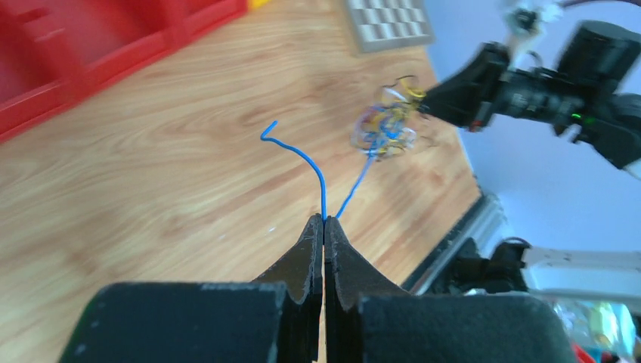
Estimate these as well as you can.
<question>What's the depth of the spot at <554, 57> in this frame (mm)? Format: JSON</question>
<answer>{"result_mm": 701}</answer>
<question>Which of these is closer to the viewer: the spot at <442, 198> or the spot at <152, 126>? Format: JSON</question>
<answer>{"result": "spot at <152, 126>"}</answer>
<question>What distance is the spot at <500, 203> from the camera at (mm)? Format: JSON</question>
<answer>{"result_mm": 903}</answer>
